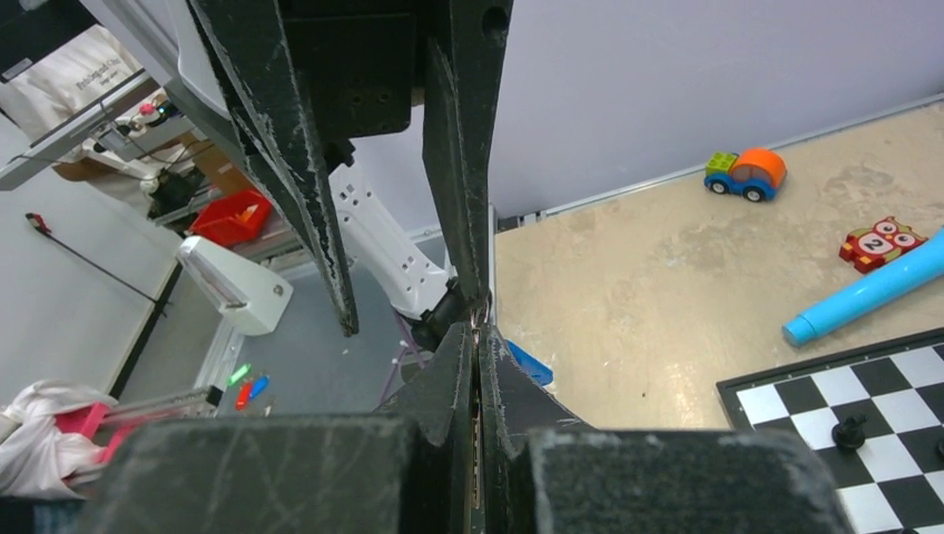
- Going by the picture, should the owl block located at (x=876, y=244) be shifted right or left to make it more off-centre? Return JSON.
- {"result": "right"}
- Does the left half of the photo contain less or more of the board located at (x=879, y=381) than the right half? Return JSON.
- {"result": "less"}
- When adding a border on one side to centre the board located at (x=879, y=381), which side is left without a border, right or left? Return JSON.
- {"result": "left"}
